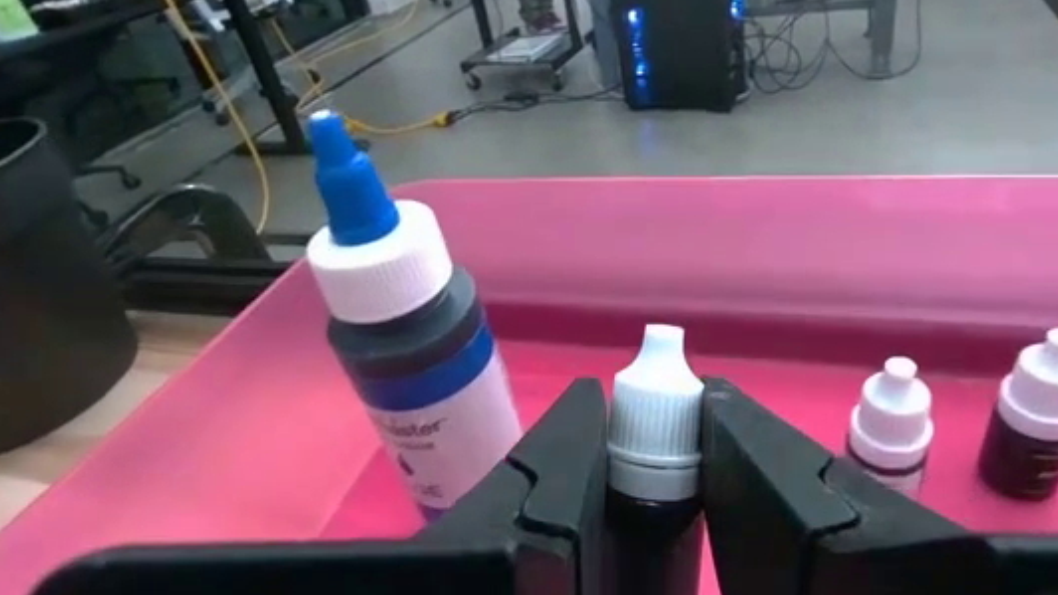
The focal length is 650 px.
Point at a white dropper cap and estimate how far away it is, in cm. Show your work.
Position in the image: (653, 420)
Endpoints: (650, 500), (660, 325)
Apparent size = √((660 − 650)² + (500 − 325)²) = 175 px
Actual size ≈ 2.8 cm
Depth = focal length × actual size / apparent size = 650 × 2.8 / 175 = 10.4 cm
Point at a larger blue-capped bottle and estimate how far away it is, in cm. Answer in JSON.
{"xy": [400, 341], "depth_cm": 13.4}
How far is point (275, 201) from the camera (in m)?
2.38
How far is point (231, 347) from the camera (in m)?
0.16
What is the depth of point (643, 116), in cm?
253.9
